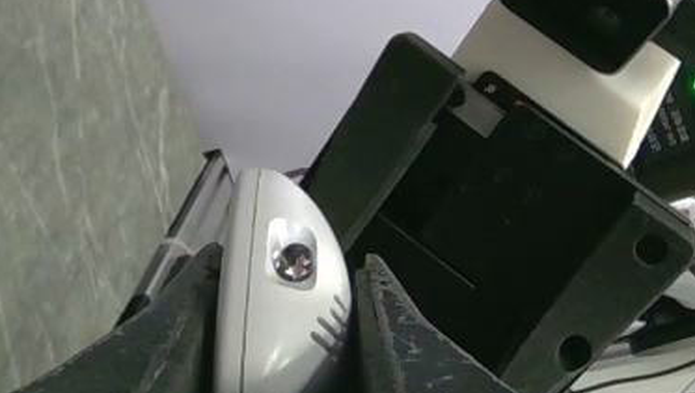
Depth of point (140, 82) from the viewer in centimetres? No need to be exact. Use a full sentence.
Point (140, 82) sits 64 cm from the camera.
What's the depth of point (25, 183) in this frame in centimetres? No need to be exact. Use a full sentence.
The distance between the lens and point (25, 183) is 44 cm.
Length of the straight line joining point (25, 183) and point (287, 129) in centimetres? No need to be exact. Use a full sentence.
In the real scene, point (25, 183) and point (287, 129) are separated by 38 cm, point to point.
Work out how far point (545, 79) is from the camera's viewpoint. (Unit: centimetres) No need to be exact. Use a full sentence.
Point (545, 79) lies at roughly 22 cm from the camera.
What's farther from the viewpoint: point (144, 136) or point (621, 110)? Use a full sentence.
Given point (144, 136) and point (621, 110), the farther one from the lens is point (144, 136).
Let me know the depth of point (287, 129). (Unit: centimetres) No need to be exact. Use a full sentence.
The estimated depth of point (287, 129) from the camera is 79 cm.
